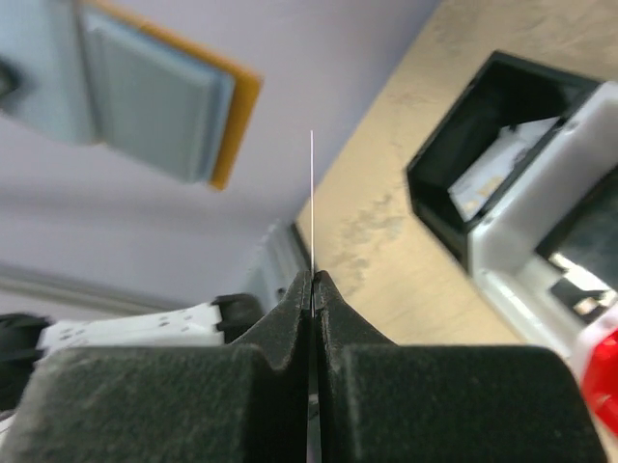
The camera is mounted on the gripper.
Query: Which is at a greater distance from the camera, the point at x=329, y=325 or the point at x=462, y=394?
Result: The point at x=329, y=325.
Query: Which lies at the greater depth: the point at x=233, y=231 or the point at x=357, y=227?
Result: The point at x=233, y=231.
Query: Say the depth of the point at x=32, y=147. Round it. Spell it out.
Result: Fifty-eight centimetres.
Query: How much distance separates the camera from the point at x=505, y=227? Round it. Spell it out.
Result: Thirty centimetres.
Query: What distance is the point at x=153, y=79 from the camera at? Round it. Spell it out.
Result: Eighteen centimetres.
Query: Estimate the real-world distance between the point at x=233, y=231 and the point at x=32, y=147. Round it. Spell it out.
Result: Thirty-six centimetres.
